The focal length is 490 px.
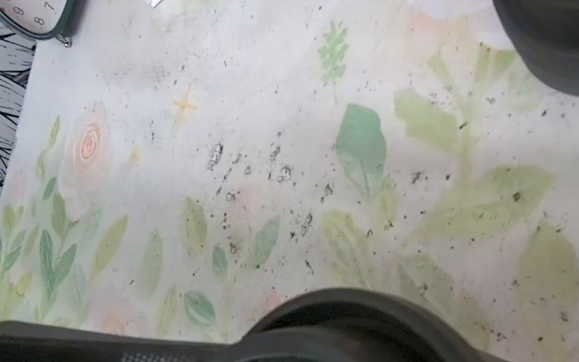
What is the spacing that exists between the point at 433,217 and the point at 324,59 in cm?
11.8

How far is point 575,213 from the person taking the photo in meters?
0.17

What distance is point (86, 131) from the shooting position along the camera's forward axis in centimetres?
49.3

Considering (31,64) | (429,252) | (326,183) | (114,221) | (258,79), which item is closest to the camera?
(429,252)

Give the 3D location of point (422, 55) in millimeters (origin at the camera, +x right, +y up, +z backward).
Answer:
(67, 56, -248)

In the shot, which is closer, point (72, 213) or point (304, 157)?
point (304, 157)

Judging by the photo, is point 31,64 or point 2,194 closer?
point 2,194

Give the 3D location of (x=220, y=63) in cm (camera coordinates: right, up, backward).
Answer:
(-4.1, 7.0, -37.0)

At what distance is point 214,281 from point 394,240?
13.4 centimetres

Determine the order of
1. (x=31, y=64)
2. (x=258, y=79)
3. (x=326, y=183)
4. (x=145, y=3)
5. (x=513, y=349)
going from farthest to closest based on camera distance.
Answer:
(x=31, y=64) > (x=145, y=3) > (x=258, y=79) > (x=326, y=183) > (x=513, y=349)

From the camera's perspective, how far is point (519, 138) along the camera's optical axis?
199mm

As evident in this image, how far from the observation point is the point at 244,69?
1.147ft

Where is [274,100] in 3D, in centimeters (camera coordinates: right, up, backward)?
(-0.5, 4.2, -32.1)

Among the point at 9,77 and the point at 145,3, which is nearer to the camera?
the point at 145,3

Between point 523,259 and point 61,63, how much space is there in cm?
50.7

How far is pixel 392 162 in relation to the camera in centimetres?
24.4

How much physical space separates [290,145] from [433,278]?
0.405ft

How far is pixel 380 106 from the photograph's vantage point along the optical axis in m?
0.26

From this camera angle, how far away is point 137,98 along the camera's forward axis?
1.450ft

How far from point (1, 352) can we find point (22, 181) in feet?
1.56

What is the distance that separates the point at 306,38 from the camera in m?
0.31

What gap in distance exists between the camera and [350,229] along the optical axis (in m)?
0.25

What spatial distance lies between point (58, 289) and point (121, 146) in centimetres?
13.4
